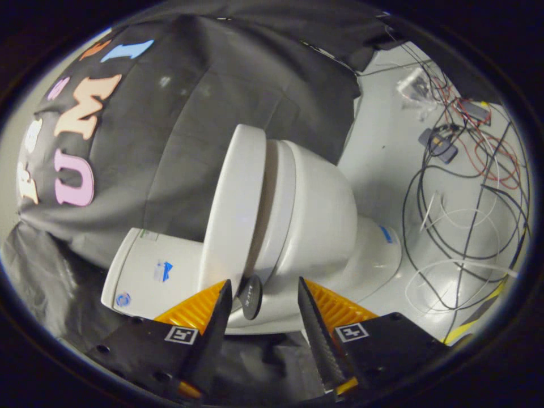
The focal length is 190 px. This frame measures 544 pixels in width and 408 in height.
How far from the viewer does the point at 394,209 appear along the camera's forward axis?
0.43 m

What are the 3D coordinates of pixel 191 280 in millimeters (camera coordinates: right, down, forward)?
(-225, 244, 442)

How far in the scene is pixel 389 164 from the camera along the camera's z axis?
1.567ft

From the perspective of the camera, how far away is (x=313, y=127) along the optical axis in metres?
0.66

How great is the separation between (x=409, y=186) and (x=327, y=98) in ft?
1.65

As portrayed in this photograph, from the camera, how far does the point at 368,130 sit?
587 mm

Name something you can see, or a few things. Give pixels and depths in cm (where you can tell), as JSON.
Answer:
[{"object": "white floor", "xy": [387, 164], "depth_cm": 48.4}, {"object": "seat", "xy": [279, 204]}, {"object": "tank", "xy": [149, 278], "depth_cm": 38.5}, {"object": "small dark box", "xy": [437, 144]}, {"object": "small dark round knob", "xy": [251, 296]}, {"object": "black cloth wall", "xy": [217, 85], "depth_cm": 54.3}]

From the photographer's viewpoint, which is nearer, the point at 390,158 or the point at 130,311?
the point at 130,311

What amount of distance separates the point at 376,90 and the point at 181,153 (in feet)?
2.81

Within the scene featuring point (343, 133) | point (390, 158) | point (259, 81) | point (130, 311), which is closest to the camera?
point (130, 311)

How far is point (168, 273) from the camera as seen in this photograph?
0.43 metres

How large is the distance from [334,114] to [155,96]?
2.335 ft

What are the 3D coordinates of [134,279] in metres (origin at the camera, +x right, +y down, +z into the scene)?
(-0.370, 0.227, 0.357)

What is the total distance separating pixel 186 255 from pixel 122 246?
0.22 meters

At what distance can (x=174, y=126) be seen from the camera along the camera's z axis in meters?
0.57

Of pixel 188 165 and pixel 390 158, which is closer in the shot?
pixel 390 158

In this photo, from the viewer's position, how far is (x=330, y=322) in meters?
0.08

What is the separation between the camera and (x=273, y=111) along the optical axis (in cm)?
61.9
